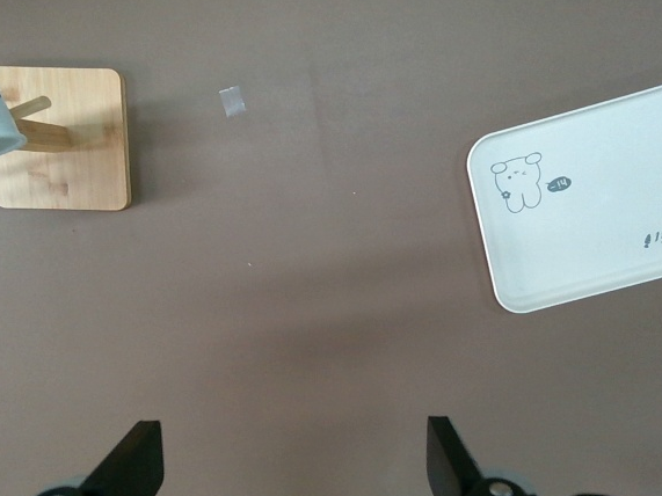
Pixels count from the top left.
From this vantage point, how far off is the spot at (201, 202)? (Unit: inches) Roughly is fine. 21 inches
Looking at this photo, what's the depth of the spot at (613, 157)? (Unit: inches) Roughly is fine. 21 inches
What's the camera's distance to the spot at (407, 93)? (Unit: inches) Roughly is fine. 20 inches
